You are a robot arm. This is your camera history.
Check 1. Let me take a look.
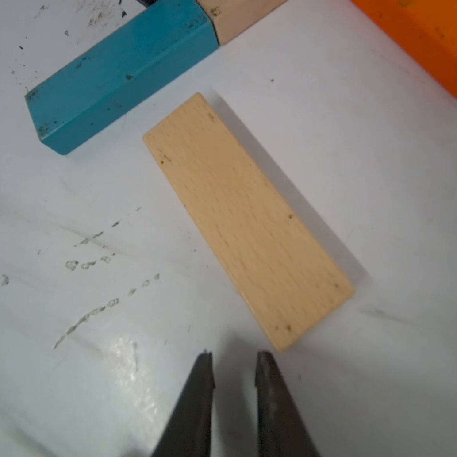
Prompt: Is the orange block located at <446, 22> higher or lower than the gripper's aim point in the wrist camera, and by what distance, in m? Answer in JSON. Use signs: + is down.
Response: {"down_m": -0.094}

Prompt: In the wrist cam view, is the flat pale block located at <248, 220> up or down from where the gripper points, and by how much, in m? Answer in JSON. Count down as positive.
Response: {"down_m": -0.039}

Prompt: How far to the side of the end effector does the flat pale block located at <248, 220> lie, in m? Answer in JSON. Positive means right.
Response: {"right_m": 0.005}

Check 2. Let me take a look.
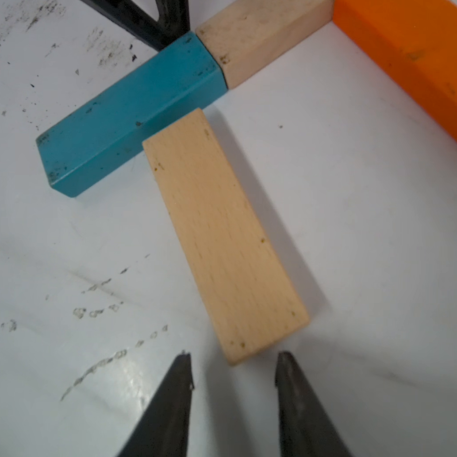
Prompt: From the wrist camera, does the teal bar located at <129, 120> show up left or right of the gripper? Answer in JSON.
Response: {"estimate": "left"}

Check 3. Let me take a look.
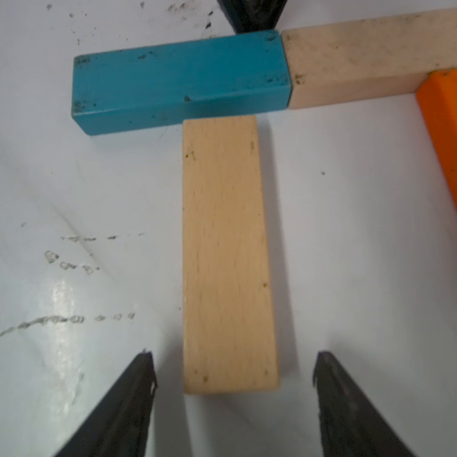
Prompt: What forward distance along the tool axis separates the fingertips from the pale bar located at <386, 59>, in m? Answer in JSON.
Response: {"estimate_m": 0.073}

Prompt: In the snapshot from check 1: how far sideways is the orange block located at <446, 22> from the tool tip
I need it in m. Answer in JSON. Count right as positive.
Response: {"right_m": 0.076}

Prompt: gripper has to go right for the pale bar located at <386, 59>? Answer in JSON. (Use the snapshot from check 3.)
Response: {"estimate": true}

